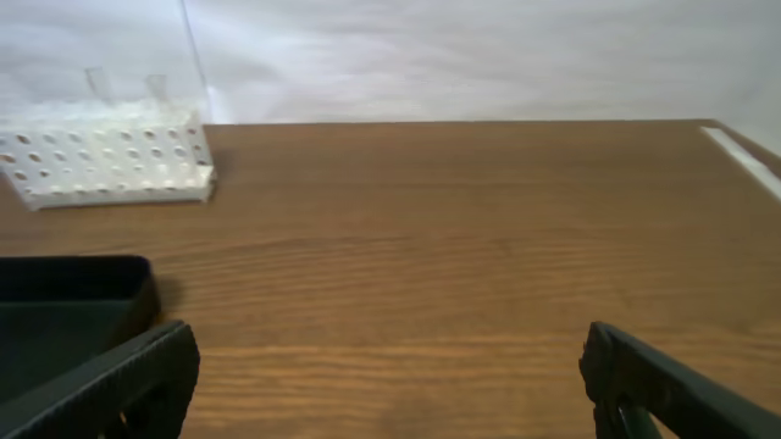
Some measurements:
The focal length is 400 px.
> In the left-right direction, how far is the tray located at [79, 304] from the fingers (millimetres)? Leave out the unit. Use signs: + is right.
-256
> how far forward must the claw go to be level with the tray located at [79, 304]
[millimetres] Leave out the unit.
141
